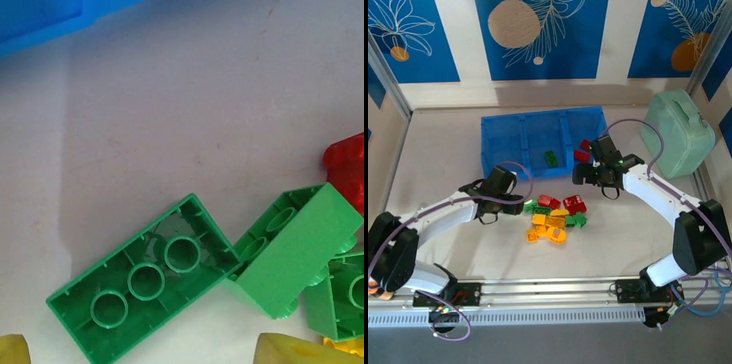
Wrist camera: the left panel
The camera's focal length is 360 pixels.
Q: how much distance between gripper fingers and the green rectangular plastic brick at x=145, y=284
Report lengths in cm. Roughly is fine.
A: Approx. 4cm.
